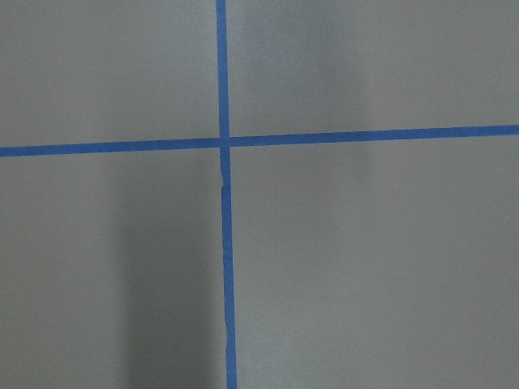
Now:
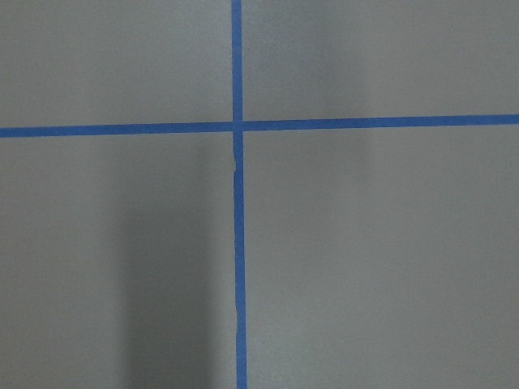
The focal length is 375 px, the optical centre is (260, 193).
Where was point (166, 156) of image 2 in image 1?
[154, 173]
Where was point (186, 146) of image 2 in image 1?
[174, 162]
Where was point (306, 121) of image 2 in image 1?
[292, 135]
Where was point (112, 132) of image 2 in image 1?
[100, 150]
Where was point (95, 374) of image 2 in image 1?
out of view
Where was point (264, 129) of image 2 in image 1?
[251, 144]
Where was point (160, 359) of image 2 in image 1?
[150, 374]
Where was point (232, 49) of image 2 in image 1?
[218, 66]
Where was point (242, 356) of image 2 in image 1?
[232, 370]
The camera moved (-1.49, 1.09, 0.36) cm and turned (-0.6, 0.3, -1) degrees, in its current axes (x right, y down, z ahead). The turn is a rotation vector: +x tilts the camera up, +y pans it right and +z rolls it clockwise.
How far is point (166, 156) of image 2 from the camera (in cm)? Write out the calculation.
In image 1: (154, 173)
Lens distortion: small
Without the rotation = (154, 173) rotated by (0.6, -0.3, 1) degrees = (152, 167)
Shift in x = 152 − 166 = -14 px
Pixels from centre = 152 − 260 = -108 px
Depth = (focal length × move right − pixels from centre × move ahead) ÷ shift = (375 × (-1.49) − (-108) × 0.36) ÷ (-14) = (-558.75 − (-38.88)) ÷ (-14) = -519.87 ÷ (-14) = 37.1 cm
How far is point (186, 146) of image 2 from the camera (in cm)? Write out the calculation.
In image 1: (174, 162)
Lens distortion: small
Without the rotation = (174, 162) rotated by (0.6, -0.3, 1) degrees = (172, 156)
Shift in x = 172 − 186 = -14 px
Pixels from centre = 172 − 260 = -88 px
Depth = (focal length × move right − pixels from centre × move ahead) ÷ shift = (375 × (-1.49) − (-88) × 0.36) ÷ (-14) = (-558.75 − (-31.68)) ÷ (-14) = -527.07 ÷ (-14) = 37.6 cm
